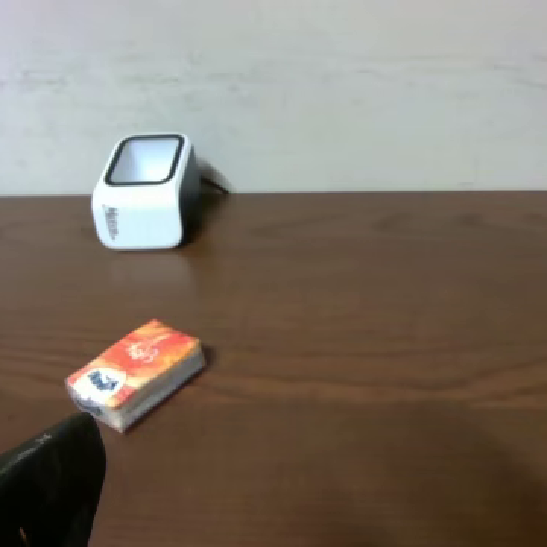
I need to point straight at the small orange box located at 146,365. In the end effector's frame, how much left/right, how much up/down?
Left by 12.7 cm; down by 11.3 cm.
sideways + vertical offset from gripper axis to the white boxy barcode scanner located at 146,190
Left by 19.3 cm; down by 5.5 cm.
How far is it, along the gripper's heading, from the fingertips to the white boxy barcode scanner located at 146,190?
39.2 cm.
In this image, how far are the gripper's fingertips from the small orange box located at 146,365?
25.3 cm.
